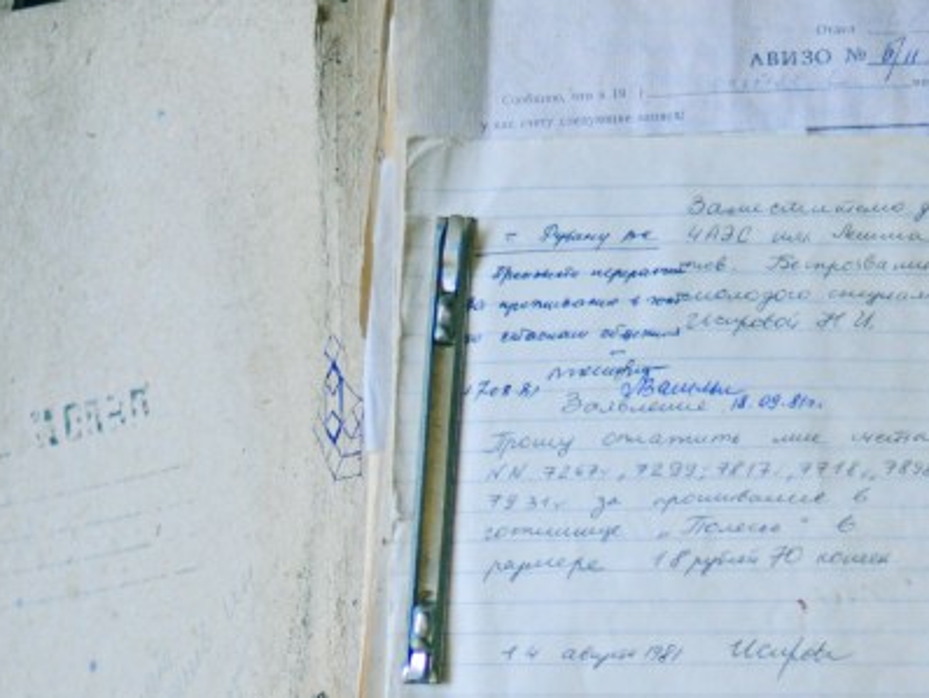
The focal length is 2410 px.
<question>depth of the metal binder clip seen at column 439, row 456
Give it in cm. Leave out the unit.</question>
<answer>60.5</answer>
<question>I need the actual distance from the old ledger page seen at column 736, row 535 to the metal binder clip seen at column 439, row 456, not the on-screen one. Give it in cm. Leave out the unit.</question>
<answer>7.7</answer>
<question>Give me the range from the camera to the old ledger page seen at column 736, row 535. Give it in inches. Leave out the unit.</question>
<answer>23.7</answer>
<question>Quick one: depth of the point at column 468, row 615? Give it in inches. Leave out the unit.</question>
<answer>23.7</answer>
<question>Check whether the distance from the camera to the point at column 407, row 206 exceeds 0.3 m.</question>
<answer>yes</answer>
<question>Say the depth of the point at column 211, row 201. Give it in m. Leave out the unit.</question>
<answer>0.662</answer>
